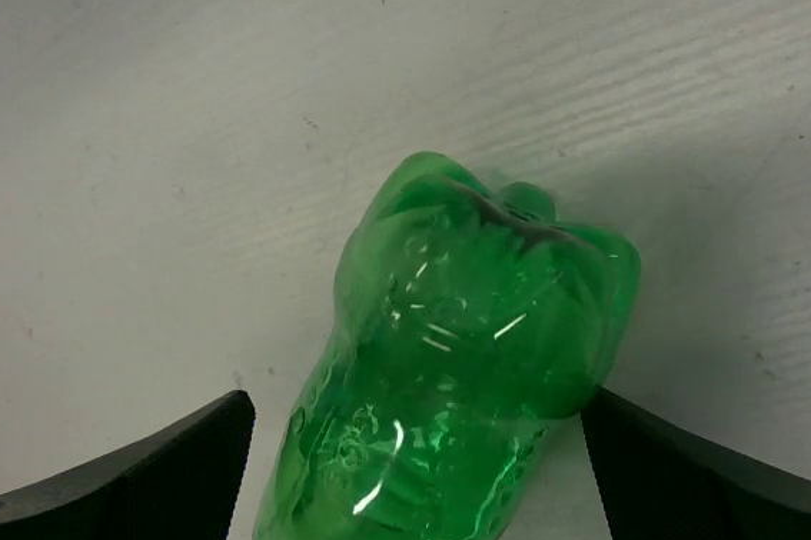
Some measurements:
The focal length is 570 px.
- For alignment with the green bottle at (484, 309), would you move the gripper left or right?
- It's right for the green bottle at (484, 309).
